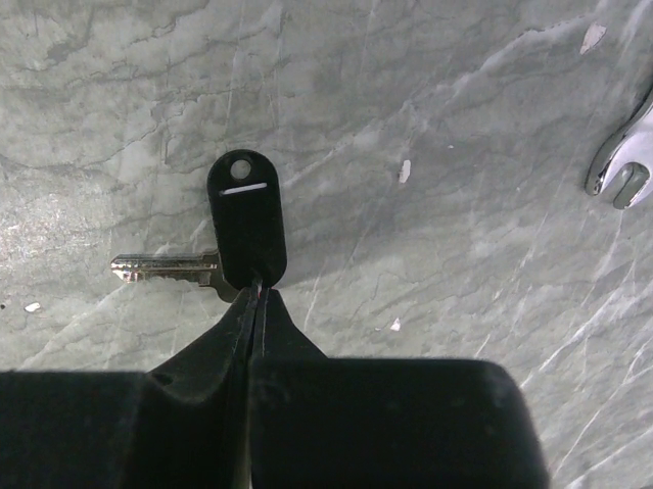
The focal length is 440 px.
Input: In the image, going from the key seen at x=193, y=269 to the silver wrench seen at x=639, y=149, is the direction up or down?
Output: Up.
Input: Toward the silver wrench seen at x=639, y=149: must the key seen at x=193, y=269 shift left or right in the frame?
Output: Right.
